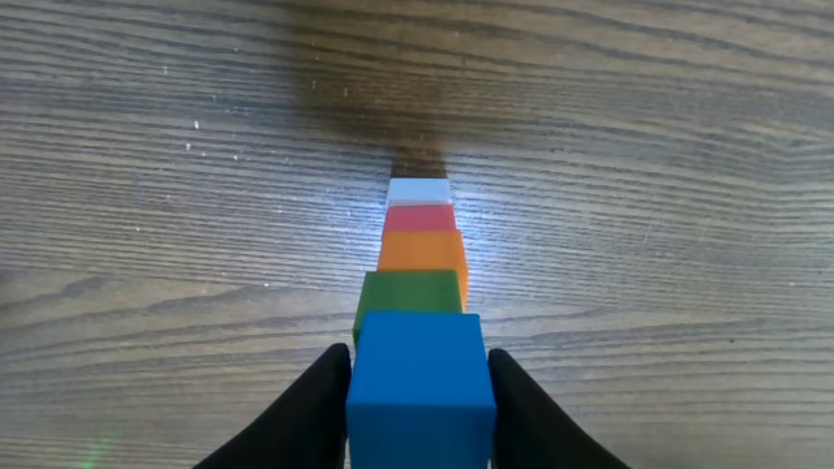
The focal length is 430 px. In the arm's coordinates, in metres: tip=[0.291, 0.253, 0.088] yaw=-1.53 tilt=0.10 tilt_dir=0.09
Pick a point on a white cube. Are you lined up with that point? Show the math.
White cube: pixel (417, 190)
Going straight down, the gripper lands at: (416, 369)
Gap right in the image ≈ -0.001 m
Gap up in the image ≈ 0.017 m
Image right, in the arm's axes = (cos(yaw), sin(yaw)) = (cos(-1.53), sin(-1.53)) = (0.041, -0.999)
Image up, in the arm's axes = (-sin(yaw), cos(yaw)) = (0.999, 0.041)
Move = gap right × image right + gap up × image up = -0.001 × (0.041, -0.999) + 0.017 × (0.999, 0.041) = (0.017, 0.002) m
Goal = tip + move = (0.291, 0.253) + (0.017, 0.002) = (0.308, 0.255) m
Length of the move = √(0.017² + 0.002²) = 0.017 m
Lined up (within 0.02 m)? 0.017 < 0.02, so yes
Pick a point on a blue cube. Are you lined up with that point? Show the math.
Blue cube: pixel (420, 386)
Going straight down, the gripper lands at: (416, 369)
Gap right in the image ≈ 0.001 m
Gap up in the image ≈ 0.010 m (as if seen from straight overhead; perspective puts the point's pixel below the landing spot)
Image right, in the arm's axes = (cos(yaw), sin(yaw)) = (cos(-1.53), sin(-1.53)) = (0.041, -0.999)
Image up, in the arm's axes = (-sin(yaw), cos(yaw)) = (0.999, 0.041)
Move = gap right × image right + gap up × image up = 0.001 × (0.041, -0.999) + 0.010 × (0.999, 0.041) = (0.010, -0.001) m
Goal = tip + move = (0.291, 0.253) + (0.010, -0.001) = (0.301, 0.252) m
Length of the move = √(0.010² + (-0.001)²) = 0.010 m
Lined up (within 0.02 m)? 0.010 < 0.02, so yes
